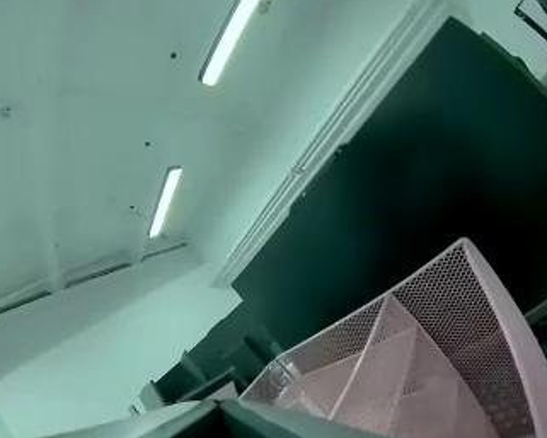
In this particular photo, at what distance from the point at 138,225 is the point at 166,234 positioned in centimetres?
64.2

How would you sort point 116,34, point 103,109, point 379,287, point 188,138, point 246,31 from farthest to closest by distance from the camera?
point 188,138 → point 246,31 → point 103,109 → point 116,34 → point 379,287

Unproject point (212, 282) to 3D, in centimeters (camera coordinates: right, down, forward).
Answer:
(-103.2, 106.6, 418.2)

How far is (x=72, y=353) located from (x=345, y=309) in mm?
3554

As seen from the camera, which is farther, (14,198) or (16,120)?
(14,198)

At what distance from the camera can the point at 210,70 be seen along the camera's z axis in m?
2.042

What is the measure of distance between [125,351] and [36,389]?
1221 mm

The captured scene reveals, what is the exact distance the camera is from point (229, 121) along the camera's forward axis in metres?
3.387

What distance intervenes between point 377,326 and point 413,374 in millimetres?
57

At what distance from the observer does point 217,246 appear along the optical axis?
13.837 ft

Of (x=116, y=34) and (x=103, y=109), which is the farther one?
(x=103, y=109)

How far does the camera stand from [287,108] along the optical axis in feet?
10.281

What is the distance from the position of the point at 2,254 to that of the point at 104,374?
1.903 meters

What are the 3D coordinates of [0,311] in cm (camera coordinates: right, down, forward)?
(-351.3, 107.2, 206.6)

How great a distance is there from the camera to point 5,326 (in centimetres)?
200.0

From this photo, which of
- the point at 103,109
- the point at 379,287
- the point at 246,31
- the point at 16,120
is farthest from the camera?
the point at 246,31

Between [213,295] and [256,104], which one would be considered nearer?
[256,104]

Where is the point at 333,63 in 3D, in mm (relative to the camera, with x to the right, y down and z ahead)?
(693, -1720, 2749)

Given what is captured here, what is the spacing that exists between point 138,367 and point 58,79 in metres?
3.272

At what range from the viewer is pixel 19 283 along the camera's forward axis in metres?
2.264

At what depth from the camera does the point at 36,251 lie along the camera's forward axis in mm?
2279

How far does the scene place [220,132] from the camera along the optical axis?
342.1 cm

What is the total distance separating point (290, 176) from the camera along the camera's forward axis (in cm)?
320.8
